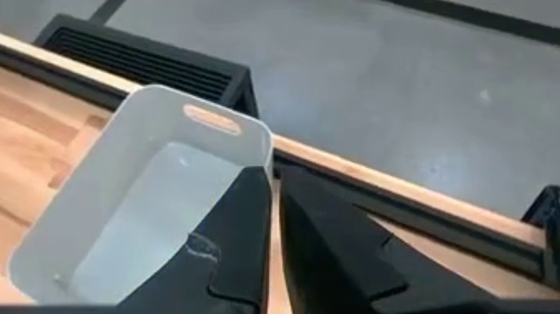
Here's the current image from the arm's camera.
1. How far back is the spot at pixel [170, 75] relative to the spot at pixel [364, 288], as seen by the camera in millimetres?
898 mm
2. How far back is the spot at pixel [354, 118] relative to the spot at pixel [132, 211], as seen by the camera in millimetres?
1050 mm
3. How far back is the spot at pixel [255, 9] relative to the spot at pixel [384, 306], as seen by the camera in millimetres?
1738 mm
